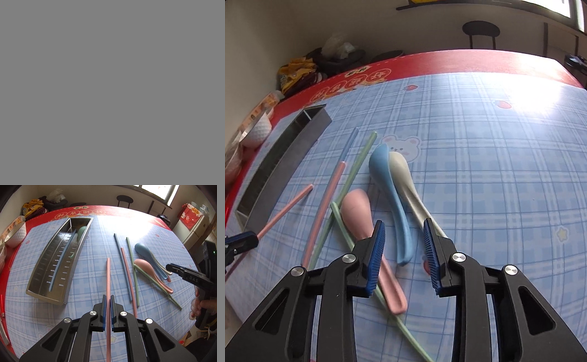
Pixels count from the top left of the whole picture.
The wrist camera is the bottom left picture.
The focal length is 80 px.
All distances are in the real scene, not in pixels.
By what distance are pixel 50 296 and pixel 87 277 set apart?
3.80 inches

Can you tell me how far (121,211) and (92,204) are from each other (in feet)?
2.67

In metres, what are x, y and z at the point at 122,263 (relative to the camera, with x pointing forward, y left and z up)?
(0.215, -0.038, 0.031)

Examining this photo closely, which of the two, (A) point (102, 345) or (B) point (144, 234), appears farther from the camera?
(B) point (144, 234)

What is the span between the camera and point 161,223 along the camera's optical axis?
0.47 m

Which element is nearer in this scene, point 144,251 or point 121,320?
point 121,320

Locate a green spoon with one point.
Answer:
[81, 232]

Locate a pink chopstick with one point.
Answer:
[108,277]

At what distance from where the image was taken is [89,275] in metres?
0.19

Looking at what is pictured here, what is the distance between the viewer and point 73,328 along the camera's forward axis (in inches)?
2.39

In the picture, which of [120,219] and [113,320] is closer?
[113,320]

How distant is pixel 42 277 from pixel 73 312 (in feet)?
0.38

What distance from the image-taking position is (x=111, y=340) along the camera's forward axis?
13.1cm

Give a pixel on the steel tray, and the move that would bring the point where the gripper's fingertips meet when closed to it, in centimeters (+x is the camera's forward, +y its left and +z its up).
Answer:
(40, 269), offset (1.9, 15.7, 4.9)

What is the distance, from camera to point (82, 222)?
25.2 cm

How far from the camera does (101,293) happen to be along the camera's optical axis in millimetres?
173

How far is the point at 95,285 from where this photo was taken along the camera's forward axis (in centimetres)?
17.9

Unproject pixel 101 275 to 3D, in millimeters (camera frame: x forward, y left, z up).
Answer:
(192, 14, 0)

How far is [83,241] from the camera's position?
8.52 inches

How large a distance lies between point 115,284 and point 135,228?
0.29m
